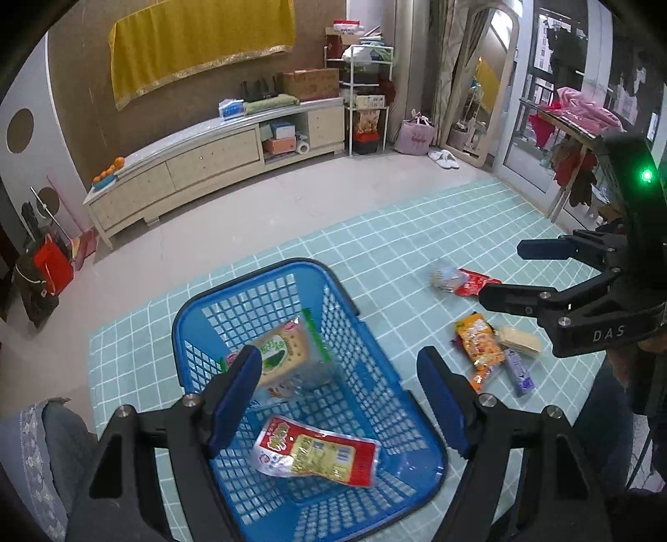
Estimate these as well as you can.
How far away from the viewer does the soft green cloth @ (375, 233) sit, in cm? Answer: 47.8 cm
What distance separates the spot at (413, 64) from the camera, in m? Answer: 1.242 m
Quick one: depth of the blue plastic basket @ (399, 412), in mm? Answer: 189 mm
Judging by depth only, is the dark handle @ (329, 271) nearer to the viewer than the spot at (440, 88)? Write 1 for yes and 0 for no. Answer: 1
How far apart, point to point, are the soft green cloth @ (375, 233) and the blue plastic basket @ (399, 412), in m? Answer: 0.351 m
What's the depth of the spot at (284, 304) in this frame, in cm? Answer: 29.3 cm
